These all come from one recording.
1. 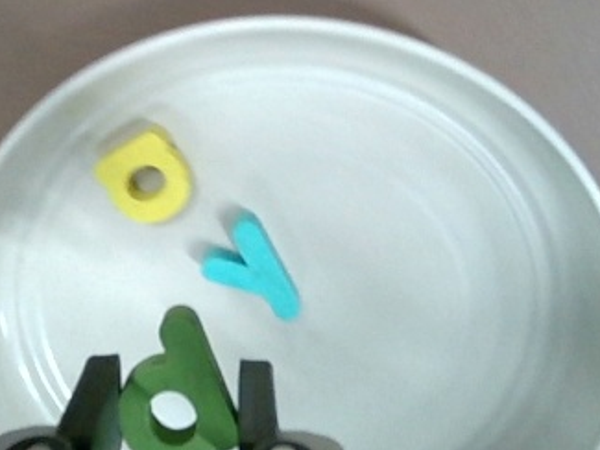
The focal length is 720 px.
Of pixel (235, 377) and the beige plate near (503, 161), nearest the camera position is the beige plate near (503, 161).
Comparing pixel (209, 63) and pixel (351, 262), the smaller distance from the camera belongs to pixel (209, 63).
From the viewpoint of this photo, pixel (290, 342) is 23.7 centimetres away.
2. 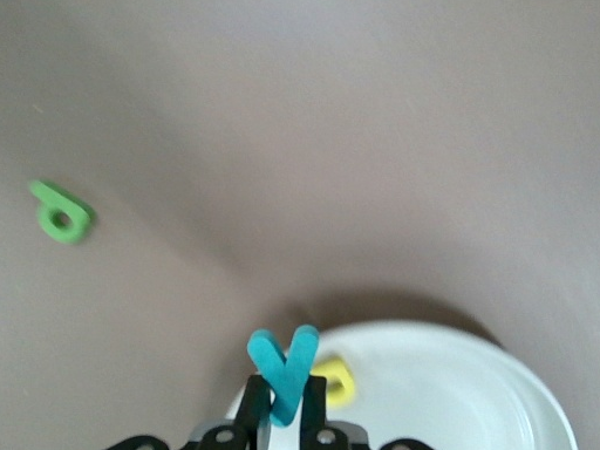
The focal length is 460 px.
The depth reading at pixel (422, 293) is 24.1 centimetres.
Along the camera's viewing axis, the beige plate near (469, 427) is 25.3 centimetres out.
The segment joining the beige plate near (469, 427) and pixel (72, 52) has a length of 29.1 centimetres.
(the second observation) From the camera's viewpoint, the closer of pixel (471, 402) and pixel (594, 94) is pixel (594, 94).
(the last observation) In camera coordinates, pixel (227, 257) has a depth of 24.7 centimetres.
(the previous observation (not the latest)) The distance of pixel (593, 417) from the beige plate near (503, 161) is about 8.2 centimetres.
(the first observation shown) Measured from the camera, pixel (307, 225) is 22.0 centimetres away.
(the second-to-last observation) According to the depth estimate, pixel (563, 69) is 20.5 centimetres from the camera.
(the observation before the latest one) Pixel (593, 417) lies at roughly 22.5 centimetres from the camera.
